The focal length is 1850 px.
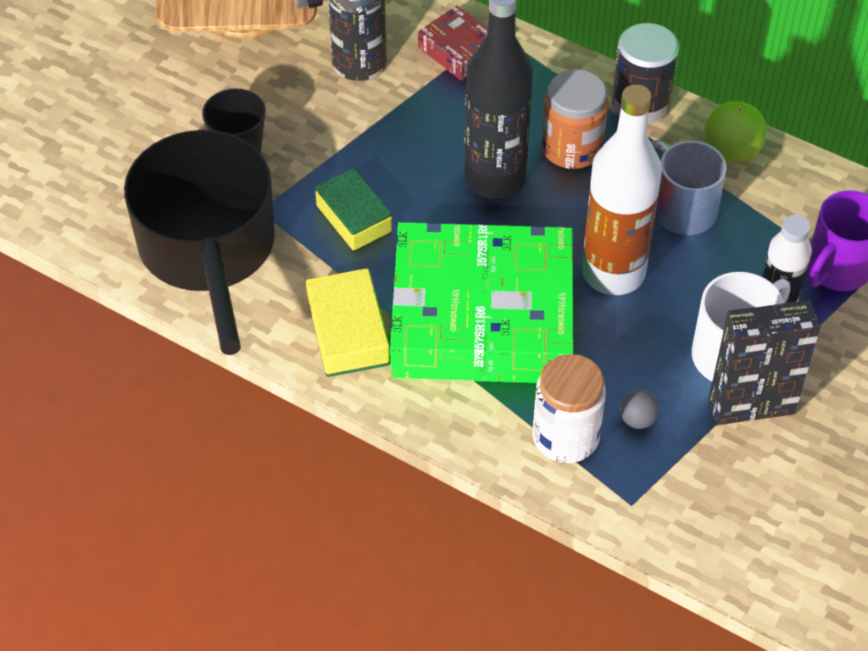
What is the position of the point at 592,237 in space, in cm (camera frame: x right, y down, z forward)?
(18.1, -10.0, 210.8)

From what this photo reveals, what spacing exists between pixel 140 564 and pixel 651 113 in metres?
1.208

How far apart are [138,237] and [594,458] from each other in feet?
1.916

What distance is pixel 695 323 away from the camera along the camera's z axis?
7.036 ft

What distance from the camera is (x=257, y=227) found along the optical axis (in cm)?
213.1

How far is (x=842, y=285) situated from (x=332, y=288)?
59.5cm

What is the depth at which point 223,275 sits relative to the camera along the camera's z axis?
2.056 metres

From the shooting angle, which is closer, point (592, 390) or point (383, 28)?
point (592, 390)

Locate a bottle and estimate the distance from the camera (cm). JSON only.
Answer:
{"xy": [497, 108], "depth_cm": 212.1}

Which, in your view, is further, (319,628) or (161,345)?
(161,345)

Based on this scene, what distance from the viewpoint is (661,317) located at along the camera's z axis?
2.150 meters

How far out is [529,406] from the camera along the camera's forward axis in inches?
81.79

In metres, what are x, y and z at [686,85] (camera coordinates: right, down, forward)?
(0.366, -0.349, 2.690)

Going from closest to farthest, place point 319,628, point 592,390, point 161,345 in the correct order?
point 592,390 → point 319,628 → point 161,345

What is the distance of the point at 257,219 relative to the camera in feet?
6.954

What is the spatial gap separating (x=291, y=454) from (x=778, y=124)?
1008 millimetres

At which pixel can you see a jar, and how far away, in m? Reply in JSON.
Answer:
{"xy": [574, 119], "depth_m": 2.208}

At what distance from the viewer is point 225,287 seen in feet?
6.698

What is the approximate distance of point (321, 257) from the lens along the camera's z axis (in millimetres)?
2200
